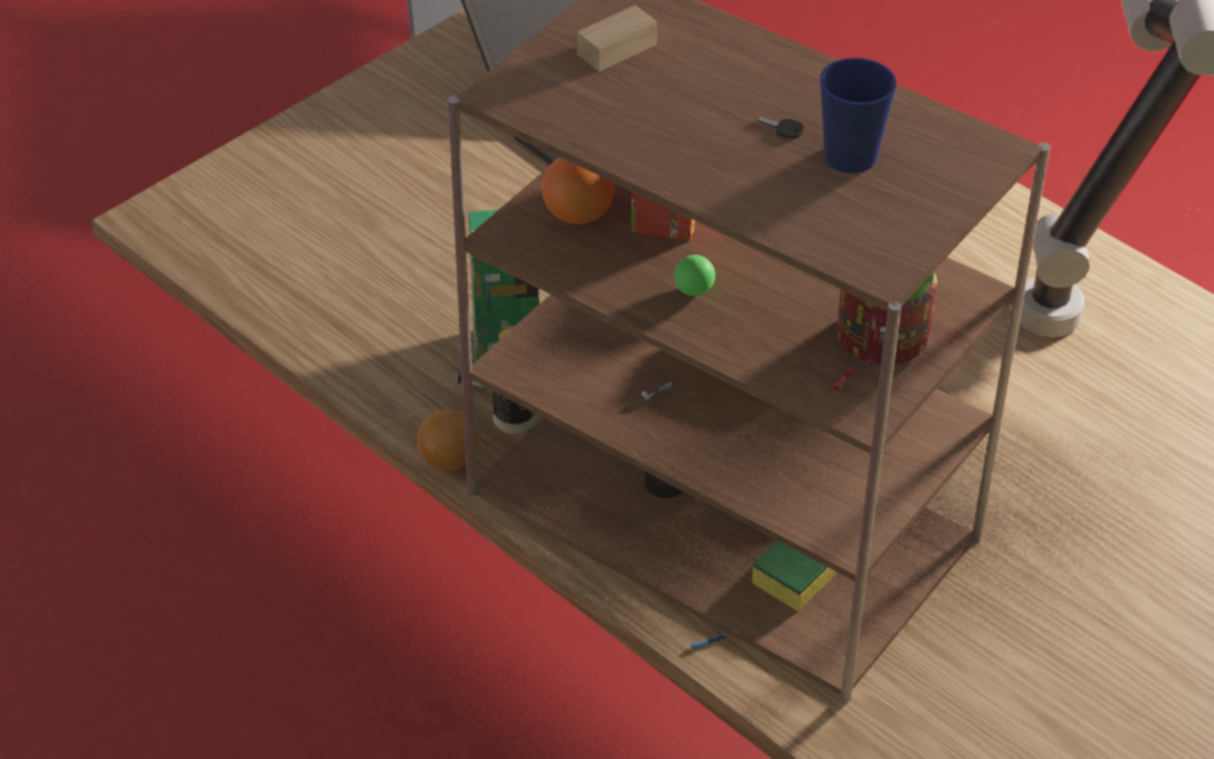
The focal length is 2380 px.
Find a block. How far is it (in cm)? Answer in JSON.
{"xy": [616, 38], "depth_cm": 229.5}
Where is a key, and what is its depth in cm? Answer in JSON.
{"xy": [785, 127], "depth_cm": 223.8}
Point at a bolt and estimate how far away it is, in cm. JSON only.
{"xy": [653, 393], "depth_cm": 249.1}
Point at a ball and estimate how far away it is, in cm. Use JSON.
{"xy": [694, 275], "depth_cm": 231.4}
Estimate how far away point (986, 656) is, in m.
2.497
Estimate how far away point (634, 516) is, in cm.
262.0
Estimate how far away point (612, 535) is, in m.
2.600
